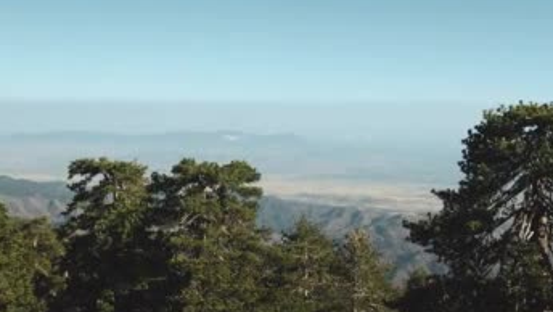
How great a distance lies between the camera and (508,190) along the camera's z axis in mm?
23298

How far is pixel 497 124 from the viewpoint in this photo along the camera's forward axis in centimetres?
2329

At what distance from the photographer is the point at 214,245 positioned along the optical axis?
27995 millimetres

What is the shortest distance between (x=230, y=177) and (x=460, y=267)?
11.2 metres

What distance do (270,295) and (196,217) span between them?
4251mm

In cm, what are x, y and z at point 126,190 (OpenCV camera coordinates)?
(-828, 190, 4139)

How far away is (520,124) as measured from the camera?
23113 mm

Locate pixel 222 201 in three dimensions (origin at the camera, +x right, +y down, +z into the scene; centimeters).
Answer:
(-224, 190, 3147)

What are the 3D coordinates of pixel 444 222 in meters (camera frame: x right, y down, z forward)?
(5.03, 2.02, 23.52)

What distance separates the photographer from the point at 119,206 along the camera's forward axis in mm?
34971

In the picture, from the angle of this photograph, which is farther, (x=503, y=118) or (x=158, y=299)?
(x=158, y=299)

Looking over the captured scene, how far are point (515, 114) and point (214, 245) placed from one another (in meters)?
11.4

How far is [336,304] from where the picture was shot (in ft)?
99.3

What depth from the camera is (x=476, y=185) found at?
2291 centimetres

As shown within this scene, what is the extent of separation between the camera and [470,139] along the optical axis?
78.8ft

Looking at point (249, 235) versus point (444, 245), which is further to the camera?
point (249, 235)

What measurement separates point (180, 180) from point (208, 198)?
1329 millimetres

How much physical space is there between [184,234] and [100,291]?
462 cm

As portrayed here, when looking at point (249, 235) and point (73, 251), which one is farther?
point (73, 251)

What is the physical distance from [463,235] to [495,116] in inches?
145

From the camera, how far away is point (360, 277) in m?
30.2

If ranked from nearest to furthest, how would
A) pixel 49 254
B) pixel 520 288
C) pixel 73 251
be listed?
pixel 520 288
pixel 73 251
pixel 49 254

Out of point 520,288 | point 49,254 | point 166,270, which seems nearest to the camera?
point 520,288
